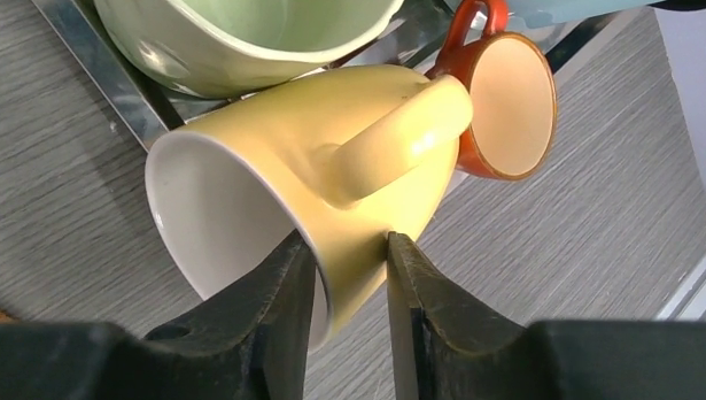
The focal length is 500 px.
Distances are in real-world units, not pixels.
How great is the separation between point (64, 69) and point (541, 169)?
0.261 metres

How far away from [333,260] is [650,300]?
345 millimetres

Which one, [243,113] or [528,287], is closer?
[243,113]

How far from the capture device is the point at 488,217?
11.39 inches

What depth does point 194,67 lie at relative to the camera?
0.147 metres

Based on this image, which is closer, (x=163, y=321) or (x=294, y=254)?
(x=294, y=254)

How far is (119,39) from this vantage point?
16.8cm

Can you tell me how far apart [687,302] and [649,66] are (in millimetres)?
195

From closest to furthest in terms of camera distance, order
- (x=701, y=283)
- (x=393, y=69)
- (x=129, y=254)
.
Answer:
(x=393, y=69)
(x=129, y=254)
(x=701, y=283)

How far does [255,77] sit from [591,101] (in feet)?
0.883

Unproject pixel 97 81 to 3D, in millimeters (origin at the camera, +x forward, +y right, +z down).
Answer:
(179, -93, -43)

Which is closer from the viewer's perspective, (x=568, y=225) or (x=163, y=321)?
(x=163, y=321)

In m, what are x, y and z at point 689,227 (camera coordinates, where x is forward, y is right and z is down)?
(0.401, 0.275, 0.022)

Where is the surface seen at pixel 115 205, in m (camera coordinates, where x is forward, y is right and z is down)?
(0.192, -0.092, 0.002)

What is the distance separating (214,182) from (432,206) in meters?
0.078

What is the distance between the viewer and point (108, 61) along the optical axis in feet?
0.592

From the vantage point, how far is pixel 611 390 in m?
0.032

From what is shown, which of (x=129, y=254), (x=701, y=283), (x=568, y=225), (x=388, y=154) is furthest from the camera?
(x=701, y=283)

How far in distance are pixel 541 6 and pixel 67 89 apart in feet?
0.642

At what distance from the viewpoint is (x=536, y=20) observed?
22.6 cm

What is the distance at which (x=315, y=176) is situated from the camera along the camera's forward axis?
128 millimetres

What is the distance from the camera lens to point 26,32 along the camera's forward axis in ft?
0.577

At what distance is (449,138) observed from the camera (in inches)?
4.55
